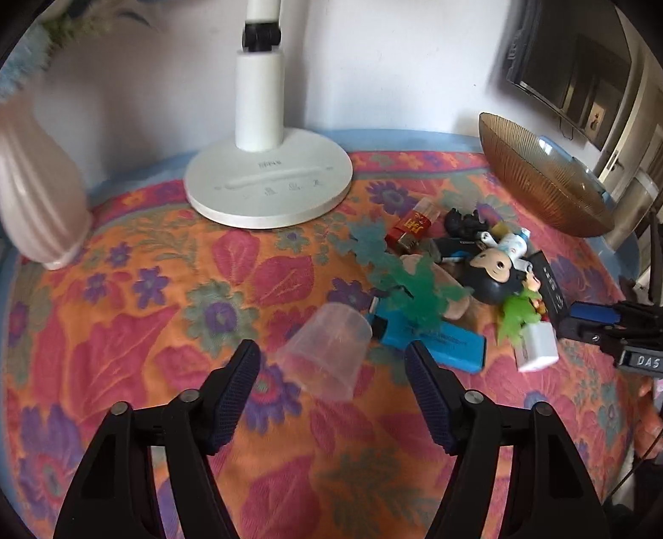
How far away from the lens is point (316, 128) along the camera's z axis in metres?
0.330

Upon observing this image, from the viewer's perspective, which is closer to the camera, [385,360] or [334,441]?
[334,441]

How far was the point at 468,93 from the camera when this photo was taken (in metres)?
0.350

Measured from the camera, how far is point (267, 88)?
0.183m

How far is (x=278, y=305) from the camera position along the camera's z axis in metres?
0.154

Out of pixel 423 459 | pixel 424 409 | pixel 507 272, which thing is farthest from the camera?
pixel 507 272

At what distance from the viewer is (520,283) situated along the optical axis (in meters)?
0.151

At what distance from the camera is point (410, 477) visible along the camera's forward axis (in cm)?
10.0

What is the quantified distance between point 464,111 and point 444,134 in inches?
2.98

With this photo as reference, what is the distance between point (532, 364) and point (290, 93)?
0.371m

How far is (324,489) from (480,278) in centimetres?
15.9

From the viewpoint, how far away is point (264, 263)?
0.560ft

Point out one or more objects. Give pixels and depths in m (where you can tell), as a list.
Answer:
- white cube (537, 344): 0.129 m
- floral cloth (120, 332): 0.122 m
- blue highlighter (435, 341): 0.138 m
- pink vase (31, 195)
- clear plastic cup (327, 353)
- green plastic plant (414, 289): 0.143 m

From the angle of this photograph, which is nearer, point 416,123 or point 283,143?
point 283,143

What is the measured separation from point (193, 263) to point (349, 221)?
0.403 ft

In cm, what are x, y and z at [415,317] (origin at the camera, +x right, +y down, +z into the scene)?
(4.5, 2.6, 13.5)

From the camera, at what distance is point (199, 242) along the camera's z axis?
173mm

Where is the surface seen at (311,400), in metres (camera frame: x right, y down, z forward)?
(-0.010, 0.067, 0.122)
